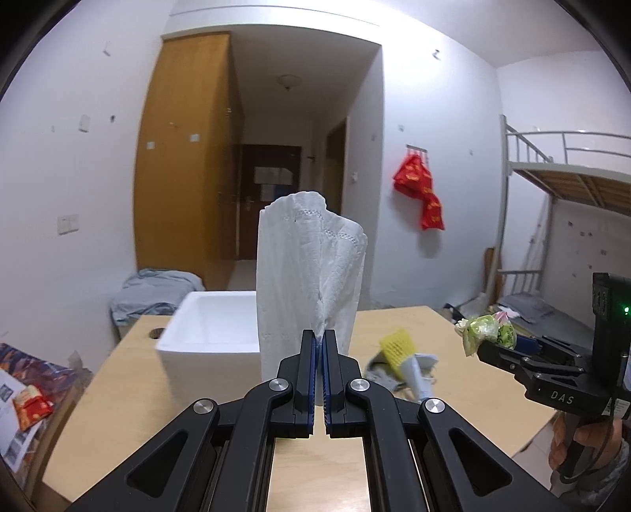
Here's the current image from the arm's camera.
1. How far is the surface at (x=251, y=158) from me, looking through this camera, in m? Round it.
3.7
2. How much is the distance from the surface at (x=251, y=158) to the surface at (x=214, y=128), in m? Round it.
2.4
3. What depth would a depth sensor at the camera report for the surface at (x=183, y=174), in m? Round it.
1.4
4. What's the z-distance of the surface at (x=207, y=136) from the camera, in m? Round it.
1.4
5. Work out how far the surface at (x=214, y=128) is from the camera's viewpoint. [m] Round it.
1.5
6. How distant is the surface at (x=119, y=270) from the surface at (x=331, y=196), in m? Round it.
2.5
7. How far off is the surface at (x=119, y=270) from whoever took this picture, in m? Round it.
1.2
8. how far the surface at (x=197, y=395) from the surface at (x=207, y=136)
[m] Round it.
1.7
